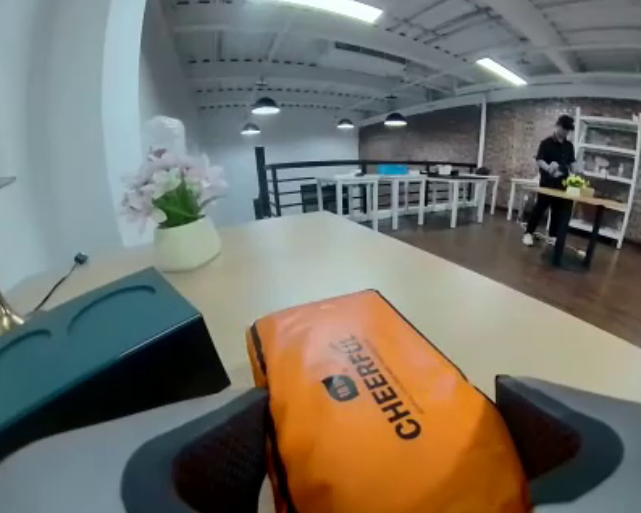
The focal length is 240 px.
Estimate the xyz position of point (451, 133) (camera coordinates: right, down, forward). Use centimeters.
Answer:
(256.8, -261.9, 422.6)

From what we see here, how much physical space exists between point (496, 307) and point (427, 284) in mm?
95

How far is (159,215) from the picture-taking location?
375mm

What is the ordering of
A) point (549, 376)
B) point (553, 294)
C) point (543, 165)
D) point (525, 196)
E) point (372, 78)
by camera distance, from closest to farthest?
point (549, 376) < point (553, 294) < point (543, 165) < point (525, 196) < point (372, 78)

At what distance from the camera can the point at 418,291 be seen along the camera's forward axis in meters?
0.28

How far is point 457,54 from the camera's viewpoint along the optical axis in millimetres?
2703

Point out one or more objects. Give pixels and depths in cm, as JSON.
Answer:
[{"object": "standing person", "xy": [559, 173], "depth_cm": 151.4}]

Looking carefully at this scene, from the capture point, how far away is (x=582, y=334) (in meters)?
0.15

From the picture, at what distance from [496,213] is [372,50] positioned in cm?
343.2

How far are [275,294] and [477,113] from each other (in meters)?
5.26

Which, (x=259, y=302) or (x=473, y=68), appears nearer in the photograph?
(x=259, y=302)

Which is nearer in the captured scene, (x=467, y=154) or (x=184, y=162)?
(x=184, y=162)

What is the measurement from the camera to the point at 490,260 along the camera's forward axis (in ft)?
6.34

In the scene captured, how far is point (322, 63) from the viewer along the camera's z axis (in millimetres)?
3250

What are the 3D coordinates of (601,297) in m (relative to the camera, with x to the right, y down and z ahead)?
(2.104, 0.306, 1.066)

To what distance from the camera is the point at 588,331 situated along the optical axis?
14.8 centimetres

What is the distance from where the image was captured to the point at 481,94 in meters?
3.44

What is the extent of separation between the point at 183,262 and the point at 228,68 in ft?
13.08
